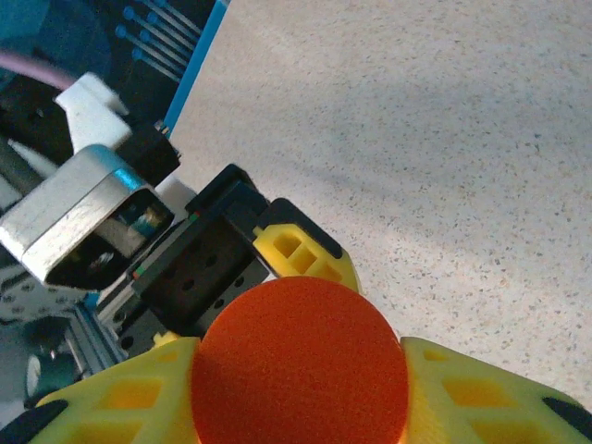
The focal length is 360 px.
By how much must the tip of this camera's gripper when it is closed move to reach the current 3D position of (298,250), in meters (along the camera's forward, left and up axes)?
(0.066, 0.001, 0.024)

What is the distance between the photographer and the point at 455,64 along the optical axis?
350 mm

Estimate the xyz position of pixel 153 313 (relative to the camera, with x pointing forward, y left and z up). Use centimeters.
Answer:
(15.5, 6.2, -3.8)

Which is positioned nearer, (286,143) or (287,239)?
(287,239)

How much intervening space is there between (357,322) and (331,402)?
0.017 metres

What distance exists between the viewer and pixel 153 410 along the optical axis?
0.060 meters

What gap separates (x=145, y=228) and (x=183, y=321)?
0.068 meters

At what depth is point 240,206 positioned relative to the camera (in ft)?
0.549

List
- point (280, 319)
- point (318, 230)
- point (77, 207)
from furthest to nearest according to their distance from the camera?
point (318, 230)
point (77, 207)
point (280, 319)

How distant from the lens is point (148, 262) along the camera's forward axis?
0.164m

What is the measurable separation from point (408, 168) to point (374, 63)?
5.86 inches

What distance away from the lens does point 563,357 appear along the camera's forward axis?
0.782 feet

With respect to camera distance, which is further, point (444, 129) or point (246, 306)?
point (444, 129)

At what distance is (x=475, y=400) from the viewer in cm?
6.4

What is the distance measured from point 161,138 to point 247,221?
5.4 cm

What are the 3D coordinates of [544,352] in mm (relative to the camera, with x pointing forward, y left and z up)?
(246, -170, -87)

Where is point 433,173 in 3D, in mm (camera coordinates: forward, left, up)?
(333, -125, 48)

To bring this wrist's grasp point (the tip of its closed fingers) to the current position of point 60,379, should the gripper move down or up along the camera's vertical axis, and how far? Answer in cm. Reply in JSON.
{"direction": "down", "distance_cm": 24.5}

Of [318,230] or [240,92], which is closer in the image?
[318,230]

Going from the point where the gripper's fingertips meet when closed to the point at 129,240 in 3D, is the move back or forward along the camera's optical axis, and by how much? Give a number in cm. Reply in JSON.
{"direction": "forward", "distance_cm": 3.7}

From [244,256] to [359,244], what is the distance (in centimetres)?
19.0

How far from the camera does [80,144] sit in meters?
0.121

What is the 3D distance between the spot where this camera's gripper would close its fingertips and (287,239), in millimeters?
74

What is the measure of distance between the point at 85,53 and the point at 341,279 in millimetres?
702

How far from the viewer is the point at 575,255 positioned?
0.818ft

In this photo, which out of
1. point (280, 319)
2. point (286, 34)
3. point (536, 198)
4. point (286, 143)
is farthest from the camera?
point (286, 34)

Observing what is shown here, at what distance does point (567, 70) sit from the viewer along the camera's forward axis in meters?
0.286
